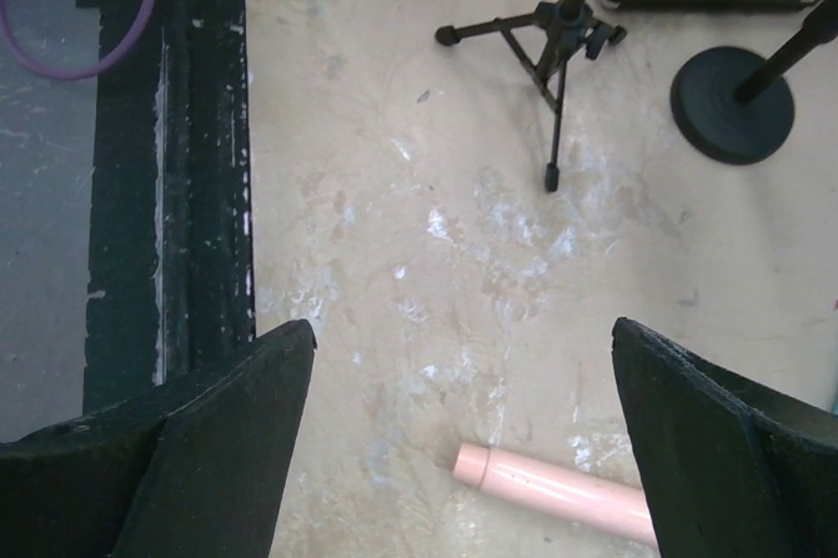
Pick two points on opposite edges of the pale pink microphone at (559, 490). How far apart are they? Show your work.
Physical span ≈ 3.1 cm
Edge pixels: (552, 515), (566, 470)
Span in pixels = sqrt((566 - 552)^2 + (515 - 470)^2) = 47 px
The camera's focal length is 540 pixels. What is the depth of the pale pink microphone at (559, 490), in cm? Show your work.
Depth = focal length * physical span / span in pixels = 540 * 3.1 / 47 = 35.6 cm
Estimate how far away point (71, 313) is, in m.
0.376
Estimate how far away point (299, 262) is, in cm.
40.8
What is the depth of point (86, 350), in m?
0.372
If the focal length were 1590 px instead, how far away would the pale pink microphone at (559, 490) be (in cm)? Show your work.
Depth = focal length * physical span / span in pixels = 1590 * 3.1 / 47 = 104.9 cm
